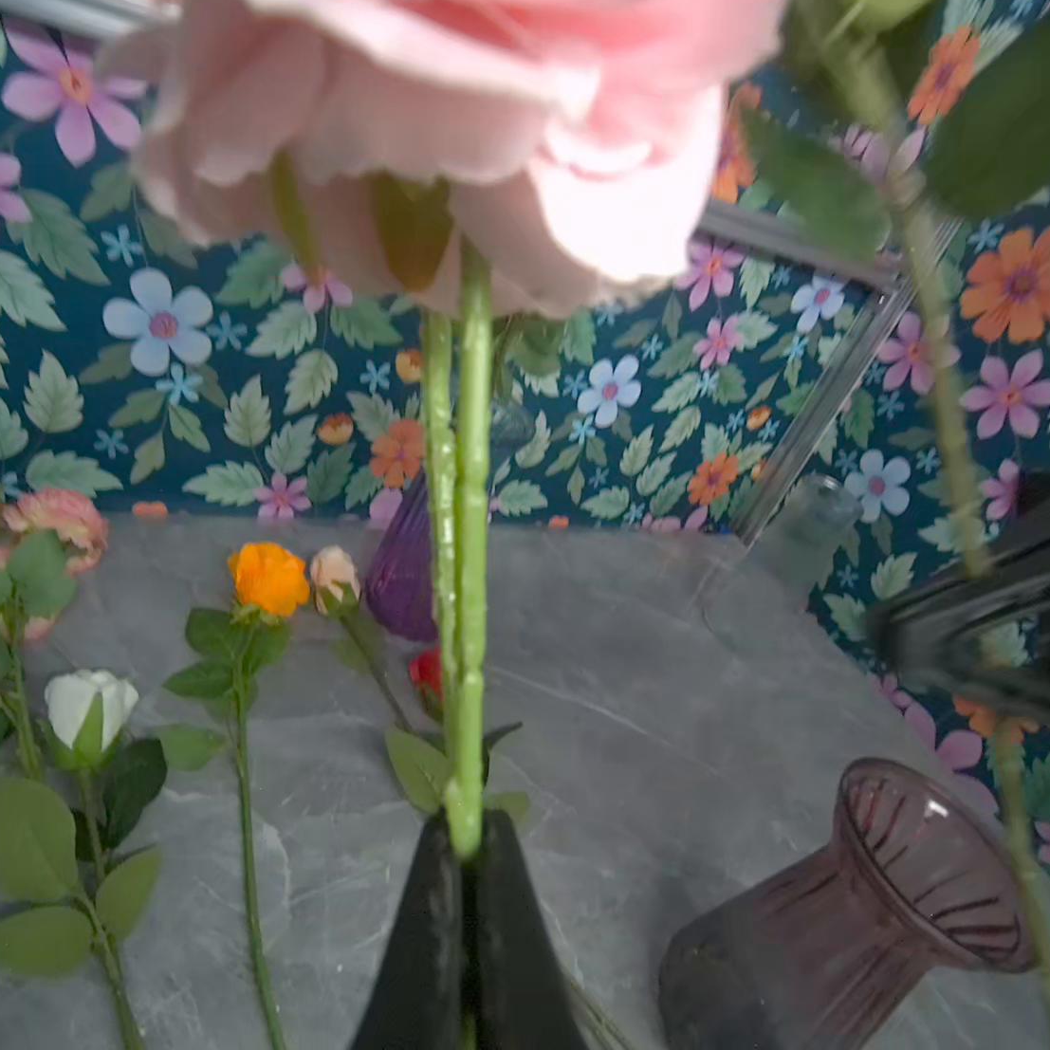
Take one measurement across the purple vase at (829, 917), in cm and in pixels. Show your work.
Physical size ≈ 22.7 cm
Edge pixels: (660, 996), (995, 840)
Size in the image = √((995 - 660)² + (996 - 840)²) = 370 px
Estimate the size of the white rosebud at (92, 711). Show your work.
Physical size ≈ 5.5 cm
Edge pixels: (52, 679), (119, 733)
Size in the image = √((119 - 52)² + (733 - 679)²) = 86 px
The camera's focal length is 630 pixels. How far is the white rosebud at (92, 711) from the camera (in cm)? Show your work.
Distance from the camera = focal length · physical size / size in the image = 630 · 5.5 / 86 = 40.3 cm
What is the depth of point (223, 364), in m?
0.609
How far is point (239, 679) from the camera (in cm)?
50.6
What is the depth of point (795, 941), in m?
0.351
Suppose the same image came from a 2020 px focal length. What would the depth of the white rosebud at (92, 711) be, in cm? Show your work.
Distance from the camera = focal length · physical size / size in the image = 2020 · 5.5 / 86 = 129.2 cm
